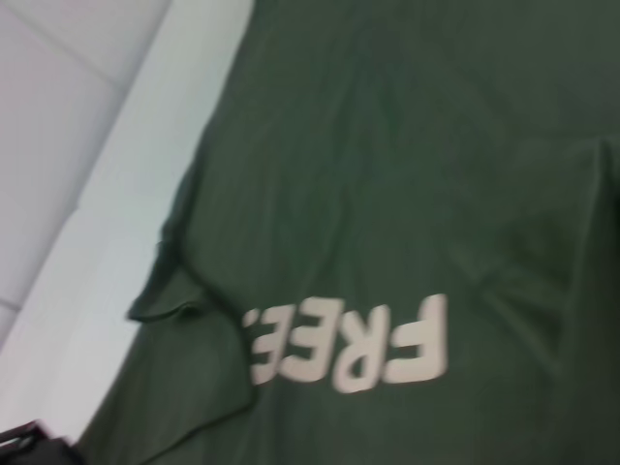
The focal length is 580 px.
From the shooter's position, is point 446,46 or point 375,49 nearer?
point 446,46

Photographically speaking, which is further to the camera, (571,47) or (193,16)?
(193,16)

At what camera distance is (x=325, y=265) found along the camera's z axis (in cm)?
38.3

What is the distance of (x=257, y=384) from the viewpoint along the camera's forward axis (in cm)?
37.2

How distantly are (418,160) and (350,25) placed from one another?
8.30 inches

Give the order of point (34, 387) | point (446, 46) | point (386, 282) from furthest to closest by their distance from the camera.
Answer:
point (34, 387) → point (446, 46) → point (386, 282)

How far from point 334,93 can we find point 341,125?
0.045 metres

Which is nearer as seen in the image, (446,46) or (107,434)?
(446,46)

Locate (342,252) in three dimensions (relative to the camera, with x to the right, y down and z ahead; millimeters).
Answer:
(17, 11, 377)

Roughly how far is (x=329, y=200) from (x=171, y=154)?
0.328m

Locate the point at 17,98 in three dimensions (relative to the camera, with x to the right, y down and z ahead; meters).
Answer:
(-0.422, -0.194, 0.839)

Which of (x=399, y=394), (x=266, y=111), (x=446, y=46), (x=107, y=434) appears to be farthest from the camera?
(x=266, y=111)

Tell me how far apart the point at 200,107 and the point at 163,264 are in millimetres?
247

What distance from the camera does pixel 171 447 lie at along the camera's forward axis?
0.402m

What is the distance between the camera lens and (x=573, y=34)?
32.7 cm

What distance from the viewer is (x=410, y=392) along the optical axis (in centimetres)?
28.9

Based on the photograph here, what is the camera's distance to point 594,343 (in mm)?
230

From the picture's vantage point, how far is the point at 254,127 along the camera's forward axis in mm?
559

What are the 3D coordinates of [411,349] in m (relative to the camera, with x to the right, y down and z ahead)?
(0.049, 0.058, 0.301)

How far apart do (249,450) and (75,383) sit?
0.293 m

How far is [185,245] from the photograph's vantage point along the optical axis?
53.8cm

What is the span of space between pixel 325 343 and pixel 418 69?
0.673 ft

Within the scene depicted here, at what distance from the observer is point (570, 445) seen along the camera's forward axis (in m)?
0.220
